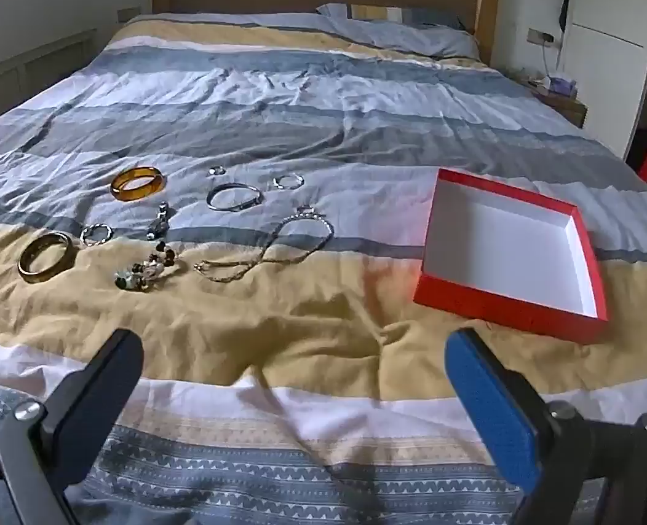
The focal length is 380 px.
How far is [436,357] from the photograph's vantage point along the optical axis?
30.2cm

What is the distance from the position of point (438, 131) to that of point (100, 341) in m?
0.66

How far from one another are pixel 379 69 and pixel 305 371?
1089 millimetres

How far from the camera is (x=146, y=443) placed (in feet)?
0.64

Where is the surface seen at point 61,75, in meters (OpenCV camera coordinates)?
(-1.434, -0.997, 1.512)

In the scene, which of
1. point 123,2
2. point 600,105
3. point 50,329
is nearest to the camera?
point 50,329

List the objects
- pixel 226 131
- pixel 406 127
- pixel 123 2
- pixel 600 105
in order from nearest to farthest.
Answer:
pixel 226 131
pixel 406 127
pixel 600 105
pixel 123 2

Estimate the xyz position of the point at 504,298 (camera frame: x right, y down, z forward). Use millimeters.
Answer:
(161, 35, 310)

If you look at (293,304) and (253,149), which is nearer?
(293,304)

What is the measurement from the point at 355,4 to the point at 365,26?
245 millimetres

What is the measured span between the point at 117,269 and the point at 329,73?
35.26 inches

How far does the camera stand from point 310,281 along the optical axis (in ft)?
1.17

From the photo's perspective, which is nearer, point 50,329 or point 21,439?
point 21,439

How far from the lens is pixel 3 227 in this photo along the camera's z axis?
1.210 ft

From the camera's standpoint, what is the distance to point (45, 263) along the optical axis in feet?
1.12

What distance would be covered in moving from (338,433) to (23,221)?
1.496 ft

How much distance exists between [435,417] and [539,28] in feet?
7.39

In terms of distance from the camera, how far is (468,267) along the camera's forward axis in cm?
39.2

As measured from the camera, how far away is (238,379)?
10.83 inches

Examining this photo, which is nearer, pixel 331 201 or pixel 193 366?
pixel 193 366

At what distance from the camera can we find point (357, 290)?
35.2 cm

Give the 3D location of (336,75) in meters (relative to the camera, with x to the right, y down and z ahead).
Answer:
(0.043, -0.528, 0.981)

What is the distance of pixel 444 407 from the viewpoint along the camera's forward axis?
0.26 meters
